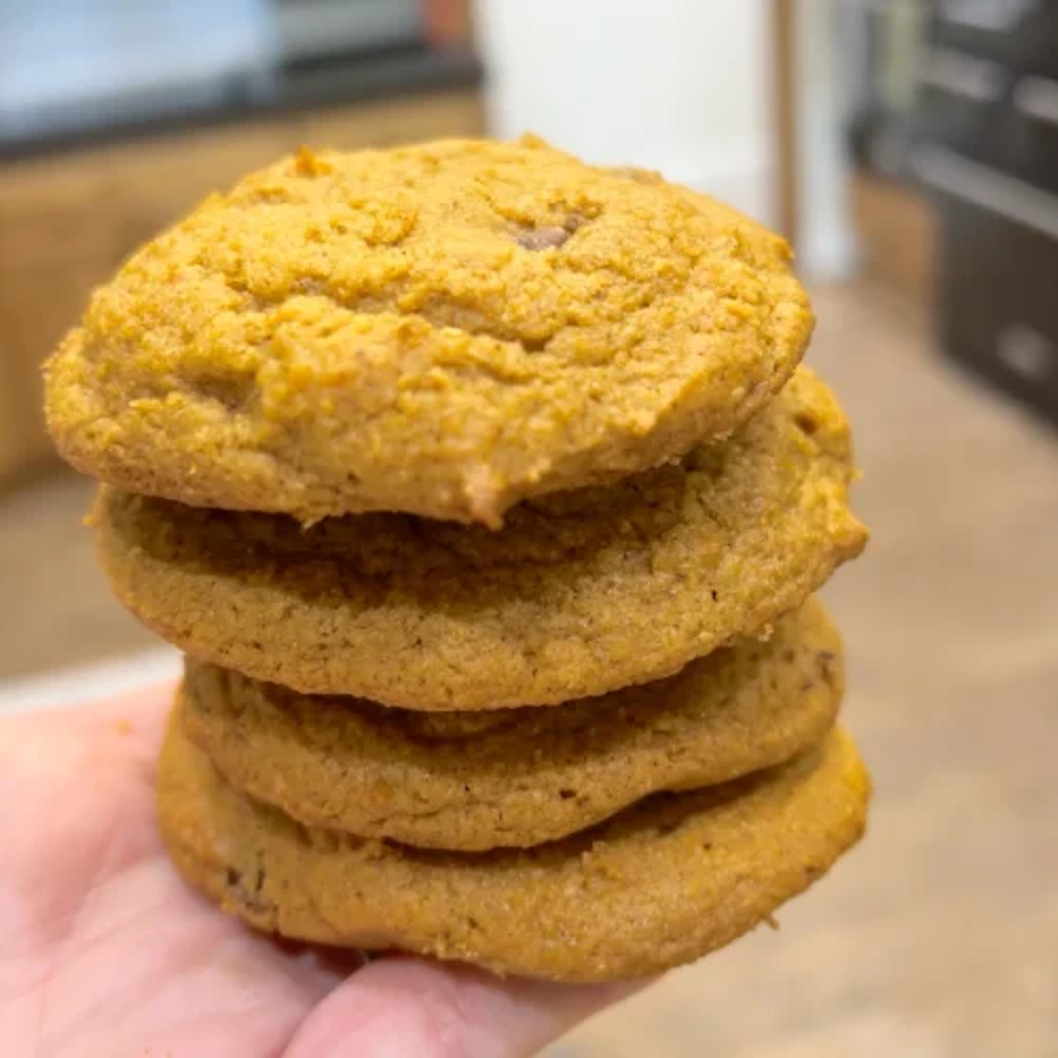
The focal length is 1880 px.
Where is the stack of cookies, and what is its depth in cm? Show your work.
Location: (481, 557)
Opposite edges: (278, 170), (690, 957)
Apparent span = sqrt((690 - 278)^2 + (957 - 170)^2) = 888 px
Physical span ≈ 8.6 cm
Distance = focal length * physical span / apparent span = 1880 * 8.6 / 888 = 18.2 cm
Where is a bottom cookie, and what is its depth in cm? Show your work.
Location: (527, 891)
Opposite edges: (185, 872), (858, 834)
Apparent span = sqrt((858 - 185)^2 + (872 - 834)^2) = 674 px
Physical span ≈ 7.0 cm
Distance = focal length * physical span / apparent span = 1880 * 7.0 / 674 = 19.5 cm
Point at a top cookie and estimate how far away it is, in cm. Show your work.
Location: (428, 335)
Opposite edges: (47, 373), (803, 290)
Apparent span = sqrt((803 - 47)^2 + (373 - 290)^2) = 761 px
Physical span ≈ 7.0 cm
Distance = focal length * physical span / apparent span = 1880 * 7.0 / 761 = 17.3 cm
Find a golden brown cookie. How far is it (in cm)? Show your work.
Location: (508, 580)
Opposite edges: (134, 612), (864, 530)
Apparent span = sqrt((864 - 134)^2 + (612 - 530)^2) = 735 px
Physical span ≈ 7.1 cm
Distance = focal length * physical span / apparent span = 1880 * 7.1 / 735 = 18.2 cm
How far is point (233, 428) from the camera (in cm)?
17.0
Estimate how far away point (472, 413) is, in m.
0.165
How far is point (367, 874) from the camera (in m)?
0.194
